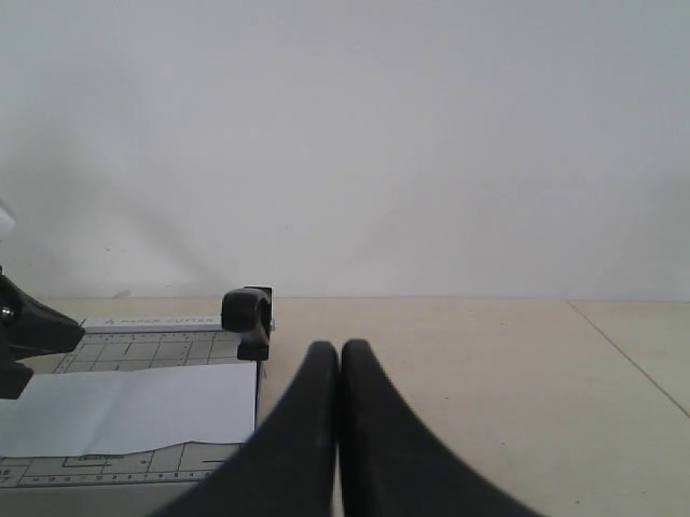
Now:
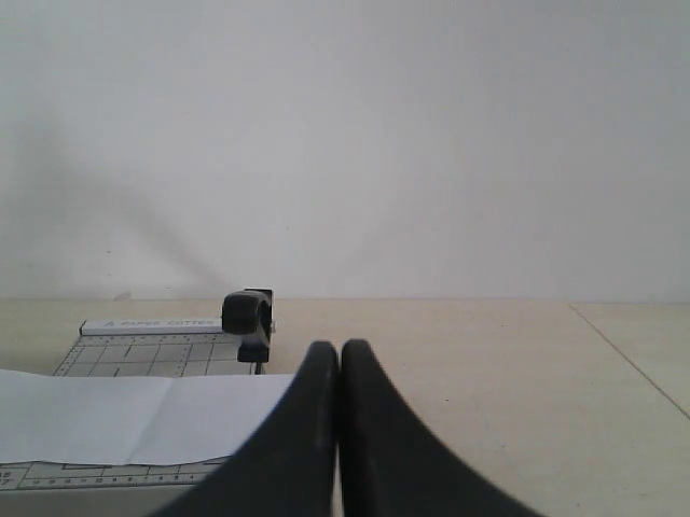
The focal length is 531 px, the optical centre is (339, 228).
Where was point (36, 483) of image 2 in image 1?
[35, 480]
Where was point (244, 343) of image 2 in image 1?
[243, 340]
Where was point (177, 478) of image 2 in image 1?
[176, 476]
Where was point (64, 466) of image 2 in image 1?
[64, 463]
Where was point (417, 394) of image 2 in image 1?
[417, 392]
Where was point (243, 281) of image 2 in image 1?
[242, 280]
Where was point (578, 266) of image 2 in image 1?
[578, 265]
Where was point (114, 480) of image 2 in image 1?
[114, 478]
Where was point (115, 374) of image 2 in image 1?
[114, 371]
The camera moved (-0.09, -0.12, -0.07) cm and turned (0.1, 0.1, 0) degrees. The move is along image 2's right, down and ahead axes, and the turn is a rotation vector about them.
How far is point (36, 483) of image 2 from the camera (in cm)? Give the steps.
Match in image 1: (35, 480)
Lens distortion: small
Without the rotation = (35, 480) rotated by (-0.1, -0.1, 0) degrees = (34, 481)
Disparity in x = 34 - 36 = -2 px, too small to triangulate
Estimated depth ≈ 36.0 cm
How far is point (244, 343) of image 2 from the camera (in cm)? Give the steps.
Match in image 1: (243, 340)
Lens distortion: small
Without the rotation = (243, 340) rotated by (-0.1, -0.1, 0) degrees = (242, 341)
Disparity in x = 242 - 244 = -2 px, too small to triangulate
Estimated depth ≈ 52.3 cm
